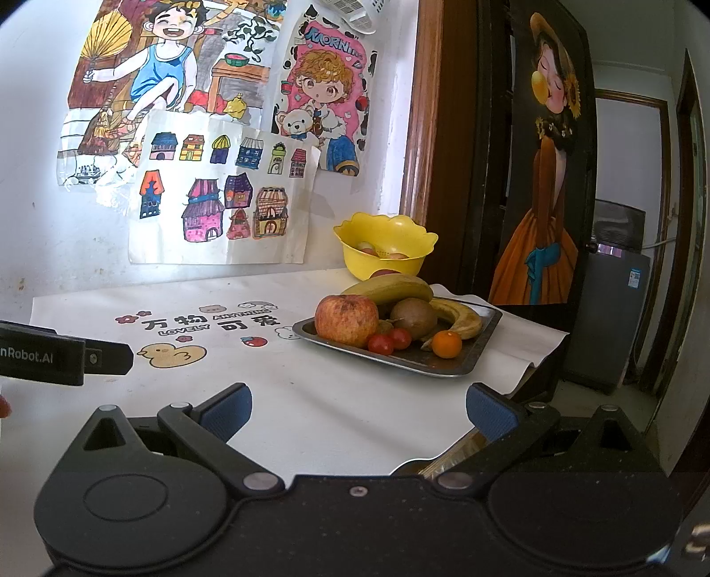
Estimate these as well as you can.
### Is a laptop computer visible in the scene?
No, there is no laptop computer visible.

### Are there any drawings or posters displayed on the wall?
Yes, there are colourful drawings on the wall.

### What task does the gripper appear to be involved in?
Handling items on a table

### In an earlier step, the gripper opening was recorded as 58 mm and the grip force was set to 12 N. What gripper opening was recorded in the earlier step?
58 mm

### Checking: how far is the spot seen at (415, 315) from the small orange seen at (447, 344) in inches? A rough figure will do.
2 inches

